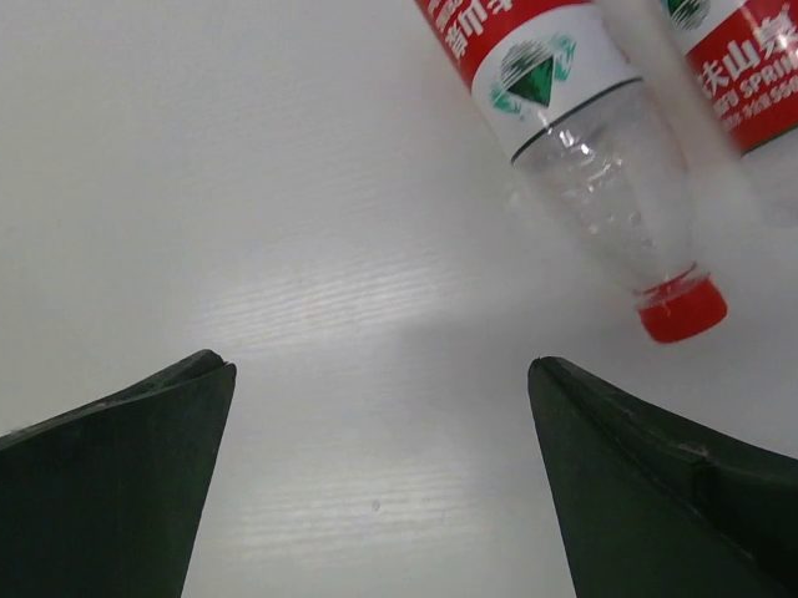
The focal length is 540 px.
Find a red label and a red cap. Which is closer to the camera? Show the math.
Red label: pixel (797, 52), depth ≈ 19.3 cm
Red cap: pixel (676, 318), depth ≈ 22.0 cm
Comparison: 19.3 < 22.0
Closer: red label
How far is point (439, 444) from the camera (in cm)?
27.9
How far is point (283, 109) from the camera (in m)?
0.293
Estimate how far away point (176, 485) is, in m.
0.111
